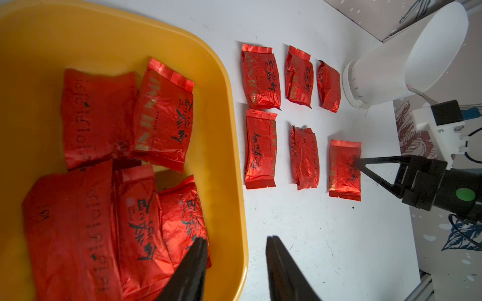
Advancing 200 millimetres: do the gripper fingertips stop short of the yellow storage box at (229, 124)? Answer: No.
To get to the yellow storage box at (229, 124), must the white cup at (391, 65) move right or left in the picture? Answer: left
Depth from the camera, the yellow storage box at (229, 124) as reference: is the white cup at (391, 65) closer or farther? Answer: farther
